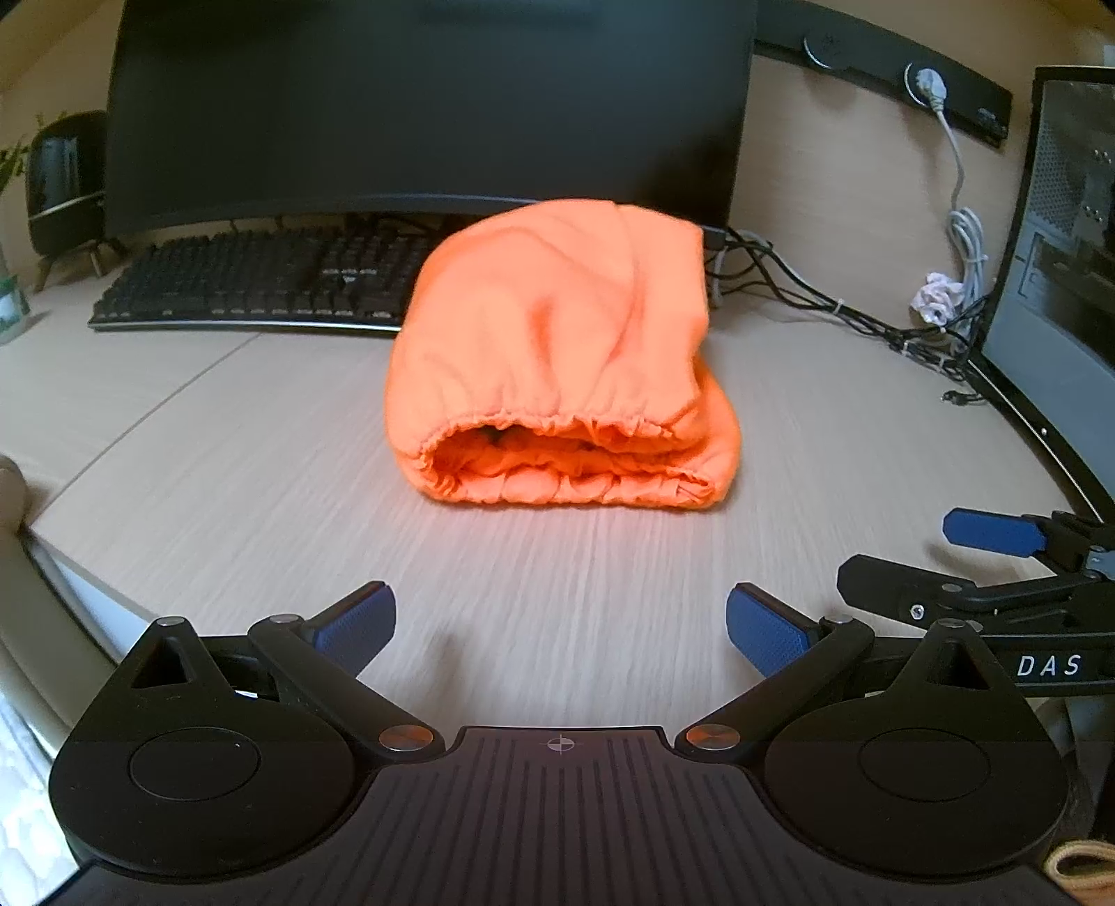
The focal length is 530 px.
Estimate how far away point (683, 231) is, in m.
0.316
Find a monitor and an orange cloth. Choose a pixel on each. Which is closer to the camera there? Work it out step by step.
Monitor: at (245, 108), depth ≈ 33.1 cm
Orange cloth: at (548, 372), depth ≈ 21.8 cm
Depths: 21.8 < 33.1
Closer: orange cloth
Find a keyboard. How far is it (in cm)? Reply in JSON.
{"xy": [288, 278], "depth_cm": 36.4}
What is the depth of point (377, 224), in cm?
41.2
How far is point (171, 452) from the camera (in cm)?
25.4
